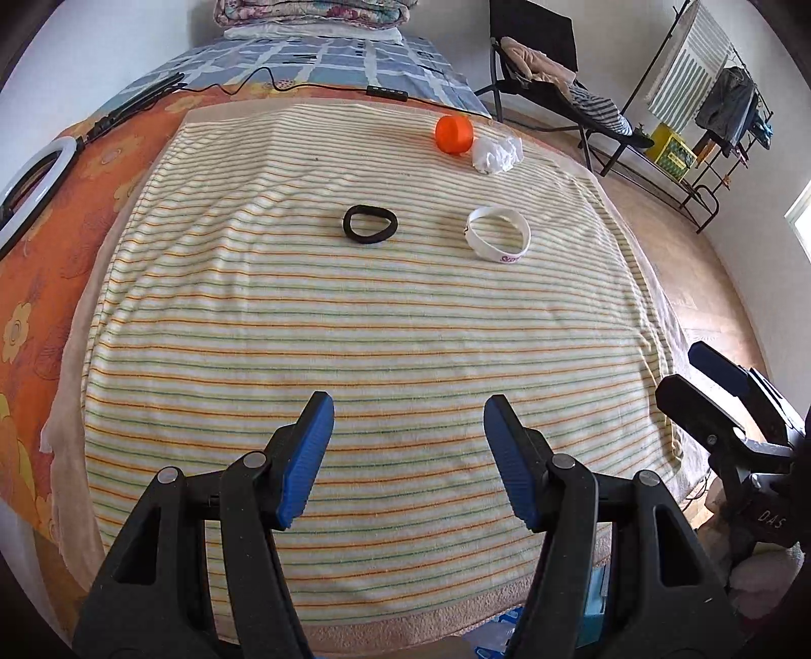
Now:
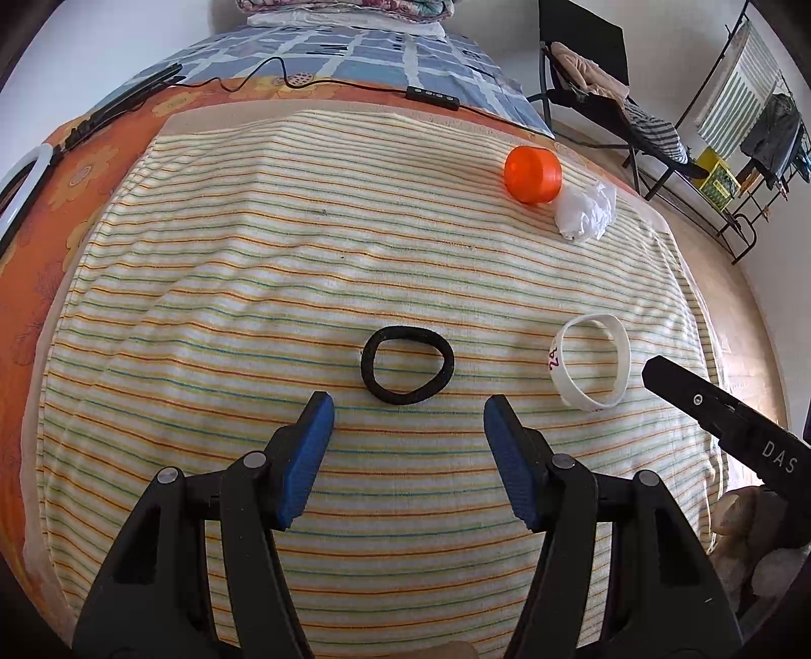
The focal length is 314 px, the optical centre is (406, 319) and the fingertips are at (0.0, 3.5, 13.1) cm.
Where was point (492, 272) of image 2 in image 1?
[422, 187]
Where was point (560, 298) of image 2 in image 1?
[474, 202]
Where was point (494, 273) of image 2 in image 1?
[424, 187]
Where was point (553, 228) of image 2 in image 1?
[471, 167]
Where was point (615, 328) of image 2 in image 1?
[518, 220]
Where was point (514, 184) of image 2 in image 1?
[441, 141]
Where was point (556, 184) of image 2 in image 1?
[469, 137]
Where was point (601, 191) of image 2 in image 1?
[508, 141]
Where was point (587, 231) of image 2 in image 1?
[492, 164]
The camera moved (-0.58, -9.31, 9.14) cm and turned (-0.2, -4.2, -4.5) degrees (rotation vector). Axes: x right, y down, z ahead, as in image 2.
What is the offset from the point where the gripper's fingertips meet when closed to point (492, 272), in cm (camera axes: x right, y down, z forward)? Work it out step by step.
Match in image 1: (422, 187)
Lens distortion: too large to triangulate
Depth ≈ 17.8 cm
Right of the camera ≈ 5.1 cm
Down from the camera ≈ -2.8 cm
From the fingertips = (right, down, depth) − fingertips = (5.1, -2.8, 17.8) − (0.0, 3.5, 13.1) = (5.1, -6.3, 4.7) cm
Between the fingers? no
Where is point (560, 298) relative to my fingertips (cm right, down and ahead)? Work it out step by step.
Match in image 1: (474, 202)
Lens distortion: too large to triangulate
Depth ≈ 18.4 cm
Right of the camera ≈ 9.9 cm
Down from the camera ≈ -1.4 cm
From the fingertips = (right, down, depth) − fingertips = (9.9, -1.4, 18.4) − (0.0, 3.5, 13.1) = (9.9, -4.9, 5.3) cm
Between the fingers? no
